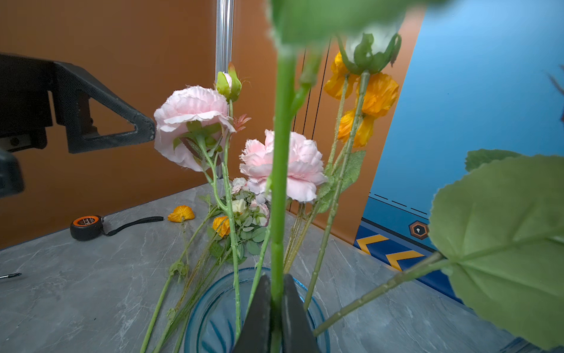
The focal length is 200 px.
Q1. how much further is the surface at (x=148, y=207) than the surface at (x=130, y=261) from the cam
A1. Approximately 6.9 inches

Q2. Quick one: depth of the surface at (x=307, y=198)?
A2. Approximately 6.3 inches

Q3. What is the depth value of the upright yellow rose stem at pixel (x=280, y=152)?
A3. Approximately 2.4 inches

